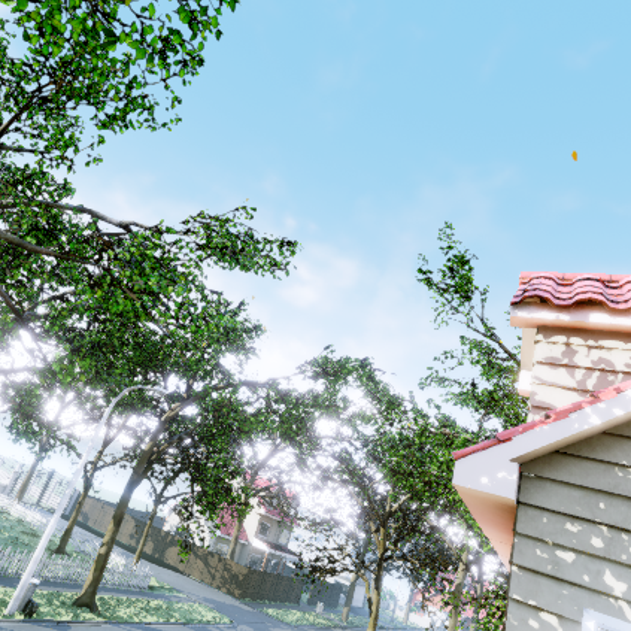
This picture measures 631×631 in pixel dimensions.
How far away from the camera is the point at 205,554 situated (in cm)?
3914

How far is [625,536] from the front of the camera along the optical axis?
4.09m

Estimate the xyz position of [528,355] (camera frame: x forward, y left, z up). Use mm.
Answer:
(7377, -3065, -566)

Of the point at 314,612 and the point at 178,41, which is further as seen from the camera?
the point at 314,612

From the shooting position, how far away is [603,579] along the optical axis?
13.1 feet

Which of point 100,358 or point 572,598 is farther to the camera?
point 100,358

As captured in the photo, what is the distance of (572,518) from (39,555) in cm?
1846

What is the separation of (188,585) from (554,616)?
3642 cm

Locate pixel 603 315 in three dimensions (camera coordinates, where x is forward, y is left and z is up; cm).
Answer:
(528, -294, 2)

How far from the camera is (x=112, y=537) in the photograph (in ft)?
67.5

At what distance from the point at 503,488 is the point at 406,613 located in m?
76.7

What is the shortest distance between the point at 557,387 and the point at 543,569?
1.83 meters

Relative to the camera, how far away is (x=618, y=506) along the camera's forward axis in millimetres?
4199

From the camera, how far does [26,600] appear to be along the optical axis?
16.4m

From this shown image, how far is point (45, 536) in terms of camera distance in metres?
16.7

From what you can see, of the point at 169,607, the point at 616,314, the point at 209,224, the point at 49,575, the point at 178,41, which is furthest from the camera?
the point at 169,607

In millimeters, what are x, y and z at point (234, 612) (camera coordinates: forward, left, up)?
(31374, 5455, -19151)

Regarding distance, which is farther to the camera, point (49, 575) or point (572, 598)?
point (49, 575)

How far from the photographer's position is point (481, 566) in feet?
184

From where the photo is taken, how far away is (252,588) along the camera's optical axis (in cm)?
3815

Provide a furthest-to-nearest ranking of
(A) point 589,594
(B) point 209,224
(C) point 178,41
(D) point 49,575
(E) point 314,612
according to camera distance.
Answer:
(E) point 314,612, (D) point 49,575, (B) point 209,224, (C) point 178,41, (A) point 589,594

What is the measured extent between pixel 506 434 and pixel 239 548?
4806cm

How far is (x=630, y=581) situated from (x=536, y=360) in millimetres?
2131
